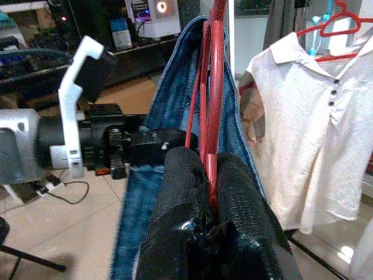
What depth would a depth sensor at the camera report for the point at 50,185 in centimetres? From the lens, the point at 50,185 is about 137.5 cm away.
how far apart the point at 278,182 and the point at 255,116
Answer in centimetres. Between the point at 278,182 and the point at 255,116, the distance is 19.7 cm.
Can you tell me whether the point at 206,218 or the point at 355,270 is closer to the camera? Of the point at 206,218 and the point at 355,270, the lower depth value goes to the point at 206,218.
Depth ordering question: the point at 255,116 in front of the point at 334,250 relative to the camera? yes
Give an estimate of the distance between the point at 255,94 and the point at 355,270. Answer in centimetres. The actual distance between the point at 255,94 and the point at 355,270 is close to 68.6 cm.
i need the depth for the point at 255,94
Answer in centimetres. Measured from the camera, the point at 255,94 is 59.7 cm away.
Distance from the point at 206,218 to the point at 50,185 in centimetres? In the real scene, the point at 50,185 and the point at 206,218 are separated by 156.4 cm, point to point.
